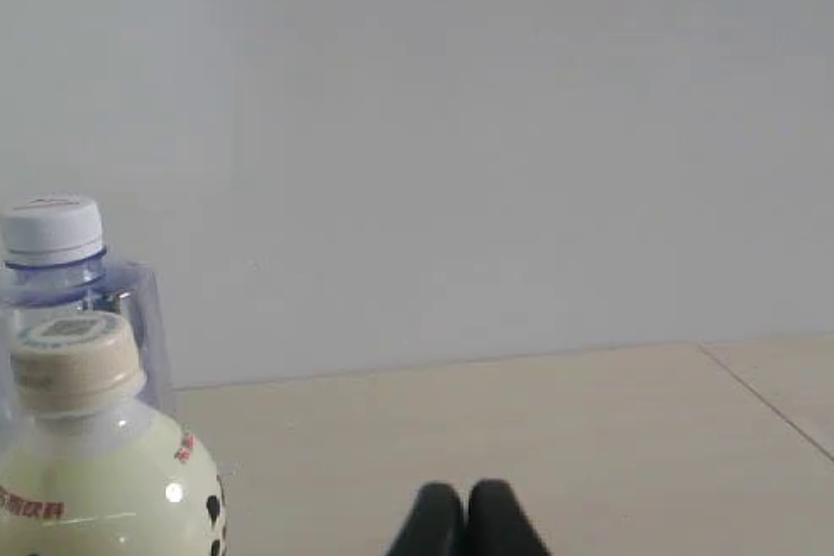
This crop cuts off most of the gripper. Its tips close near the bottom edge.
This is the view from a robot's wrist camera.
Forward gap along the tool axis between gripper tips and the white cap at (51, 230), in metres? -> 0.18 m
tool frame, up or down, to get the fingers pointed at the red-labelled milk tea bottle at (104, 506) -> down
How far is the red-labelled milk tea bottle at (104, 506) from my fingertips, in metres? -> 0.13 m
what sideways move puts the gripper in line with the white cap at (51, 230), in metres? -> left by 0.14 m
